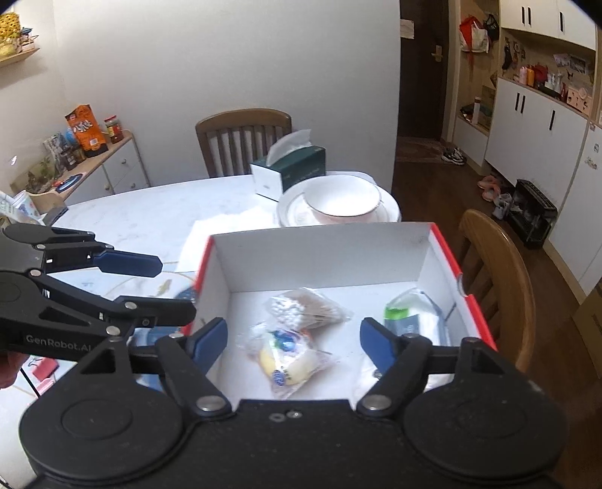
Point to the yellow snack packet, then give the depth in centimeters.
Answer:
(286, 360), 27.3 centimeters

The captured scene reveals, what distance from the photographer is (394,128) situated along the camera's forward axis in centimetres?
117.6

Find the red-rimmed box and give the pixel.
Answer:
(323, 248)

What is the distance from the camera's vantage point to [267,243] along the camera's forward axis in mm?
338

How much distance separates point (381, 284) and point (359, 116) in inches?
40.53

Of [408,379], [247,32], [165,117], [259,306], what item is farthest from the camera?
[165,117]

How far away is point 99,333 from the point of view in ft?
0.323

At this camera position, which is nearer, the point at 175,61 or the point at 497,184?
the point at 175,61

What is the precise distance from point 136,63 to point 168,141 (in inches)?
17.59

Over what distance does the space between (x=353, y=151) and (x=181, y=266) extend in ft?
3.535

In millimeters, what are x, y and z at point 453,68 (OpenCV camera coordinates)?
(1593, -1905, 2009)

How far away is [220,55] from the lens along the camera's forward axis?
0.928m

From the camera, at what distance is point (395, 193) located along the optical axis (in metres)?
1.963

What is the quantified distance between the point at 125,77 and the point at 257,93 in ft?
2.151

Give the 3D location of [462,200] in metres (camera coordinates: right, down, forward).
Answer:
(1.291, -0.439, 1.861)

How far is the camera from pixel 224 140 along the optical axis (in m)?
1.208

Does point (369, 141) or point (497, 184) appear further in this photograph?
point (497, 184)

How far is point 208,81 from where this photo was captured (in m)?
1.009

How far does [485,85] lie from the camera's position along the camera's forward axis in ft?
5.810
